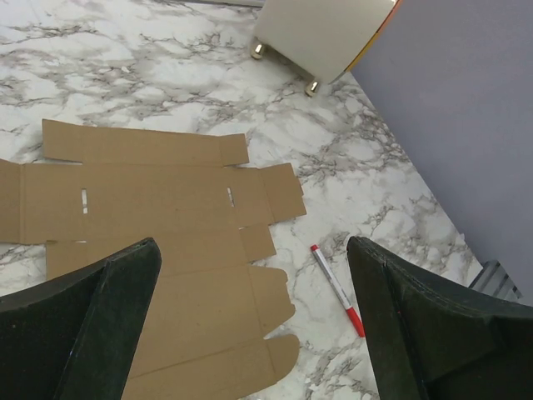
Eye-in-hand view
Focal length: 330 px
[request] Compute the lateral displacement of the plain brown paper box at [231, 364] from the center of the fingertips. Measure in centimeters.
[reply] Around 3.4 cm left.
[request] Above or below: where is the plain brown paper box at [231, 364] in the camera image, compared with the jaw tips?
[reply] The plain brown paper box at [231, 364] appears below the jaw tips in the camera image.
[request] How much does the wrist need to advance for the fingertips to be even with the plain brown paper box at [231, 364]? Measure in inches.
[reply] 0.5 in more.
